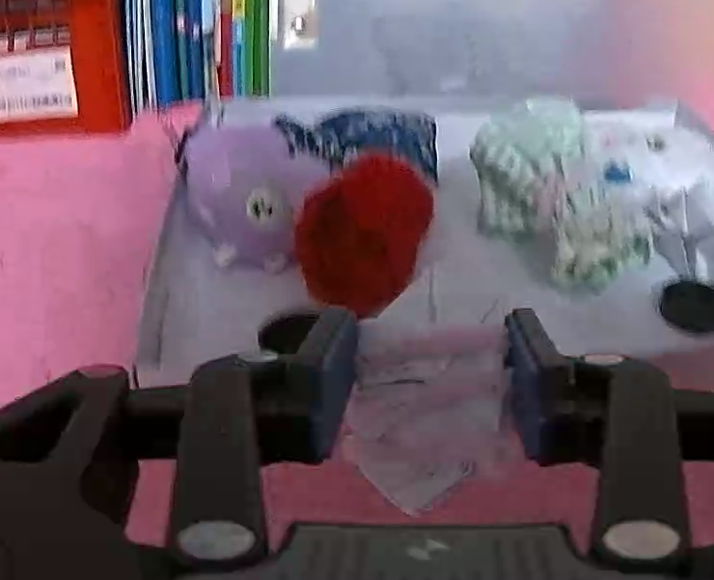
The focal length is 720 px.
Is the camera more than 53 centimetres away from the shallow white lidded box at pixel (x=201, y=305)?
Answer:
no
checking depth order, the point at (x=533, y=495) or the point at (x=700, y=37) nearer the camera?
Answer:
Between the point at (x=533, y=495) and the point at (x=700, y=37), the lens is nearest to the point at (x=533, y=495).
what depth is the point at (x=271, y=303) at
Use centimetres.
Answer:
The point at (x=271, y=303) appears at a camera distance of 30.2 centimetres.
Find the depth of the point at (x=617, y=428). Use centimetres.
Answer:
The distance between the lens and the point at (x=617, y=428) is 8.5 centimetres.
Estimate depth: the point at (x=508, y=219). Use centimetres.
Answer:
Measured from the camera, the point at (x=508, y=219) is 33.0 centimetres away.
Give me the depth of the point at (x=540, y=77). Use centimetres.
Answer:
Relative to the camera, the point at (x=540, y=77) sits at a depth of 44.6 centimetres.
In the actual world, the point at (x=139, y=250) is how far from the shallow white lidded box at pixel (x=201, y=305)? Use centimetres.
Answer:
A straight line from the point at (x=139, y=250) to the shallow white lidded box at pixel (x=201, y=305) would be 6.3 centimetres long.
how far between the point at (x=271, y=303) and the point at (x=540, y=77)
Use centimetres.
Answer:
Taking depth into account, the point at (x=271, y=303) and the point at (x=540, y=77) are 25.6 centimetres apart.
